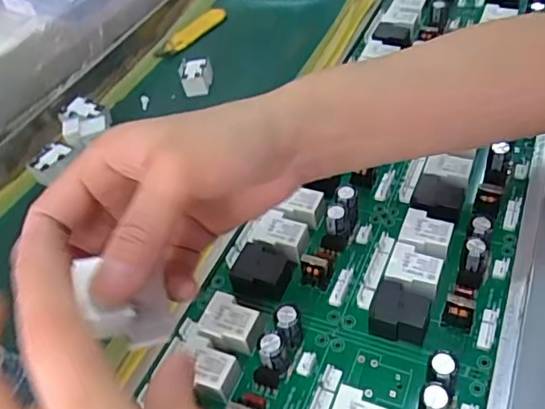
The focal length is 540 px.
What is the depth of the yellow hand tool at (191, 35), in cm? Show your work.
Edges: (158, 56), (224, 9)
True span parallel to the image plane: about 8.4 cm
Span in the image = sqrt((224 - 158)^2 + (56 - 9)^2) = 81 px
Distance = focal length * true span / span in the image = 540 * 8.4 / 81 = 56.0 cm
